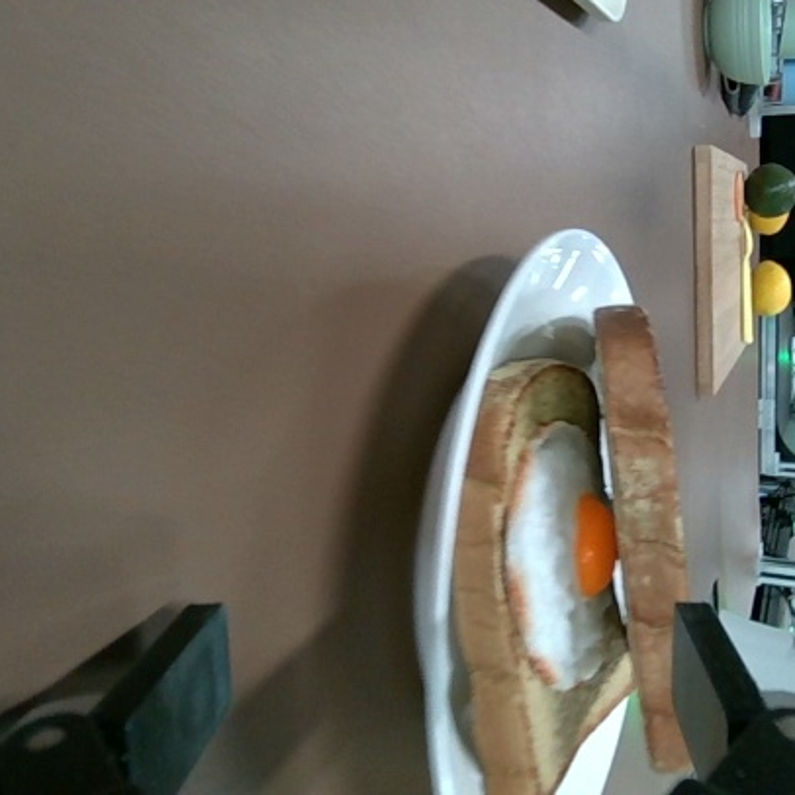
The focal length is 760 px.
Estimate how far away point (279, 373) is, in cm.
17.2
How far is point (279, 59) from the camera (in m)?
0.170
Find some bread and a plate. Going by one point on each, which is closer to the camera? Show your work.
Bread: at (639, 423), depth ≈ 22.9 cm
Plate: at (568, 275), depth ≈ 27.3 cm
Comparison: 22.9 < 27.3
Closer to the camera: bread
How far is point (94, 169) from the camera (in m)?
0.127
